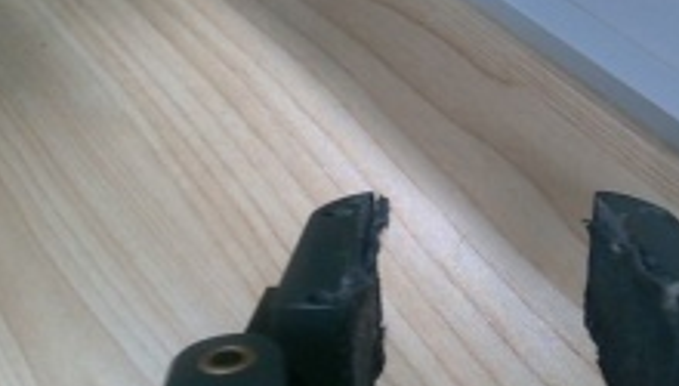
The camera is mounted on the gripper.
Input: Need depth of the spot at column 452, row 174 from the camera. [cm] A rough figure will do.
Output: 16 cm.
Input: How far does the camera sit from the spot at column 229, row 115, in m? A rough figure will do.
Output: It's 0.19 m away.
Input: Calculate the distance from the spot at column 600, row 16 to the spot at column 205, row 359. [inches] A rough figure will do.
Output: ~5 in
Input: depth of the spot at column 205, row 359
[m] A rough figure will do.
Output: Somewhere near 0.07 m.
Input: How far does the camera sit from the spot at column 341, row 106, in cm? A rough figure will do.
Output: It's 18 cm away.
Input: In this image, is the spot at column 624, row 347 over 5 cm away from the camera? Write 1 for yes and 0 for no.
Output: 1
